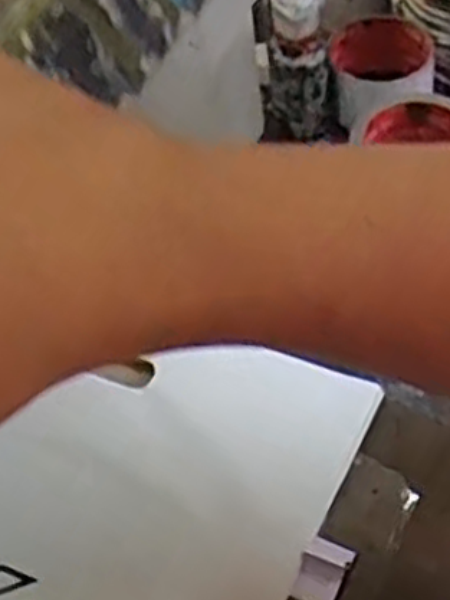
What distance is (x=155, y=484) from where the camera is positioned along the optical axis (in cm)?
57.4

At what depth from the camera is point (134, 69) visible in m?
0.274

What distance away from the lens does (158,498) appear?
1.871 feet

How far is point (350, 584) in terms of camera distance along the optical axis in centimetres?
52.6

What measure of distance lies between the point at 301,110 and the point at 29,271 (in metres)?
0.532

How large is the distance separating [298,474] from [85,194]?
38.9 cm

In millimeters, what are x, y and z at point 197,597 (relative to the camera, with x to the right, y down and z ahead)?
(-17, 176, 534)

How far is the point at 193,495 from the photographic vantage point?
1.866 feet

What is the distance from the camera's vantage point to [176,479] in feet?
1.884

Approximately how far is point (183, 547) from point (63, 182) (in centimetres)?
39.1

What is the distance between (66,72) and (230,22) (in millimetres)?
421

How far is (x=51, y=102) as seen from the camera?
0.710 feet

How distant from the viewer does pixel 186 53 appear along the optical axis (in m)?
0.631

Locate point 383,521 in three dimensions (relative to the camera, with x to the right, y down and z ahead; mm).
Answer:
(96, 135, 547)

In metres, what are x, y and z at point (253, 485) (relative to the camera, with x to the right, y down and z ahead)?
(0.017, 0.115, 0.565)

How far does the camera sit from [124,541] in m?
0.558
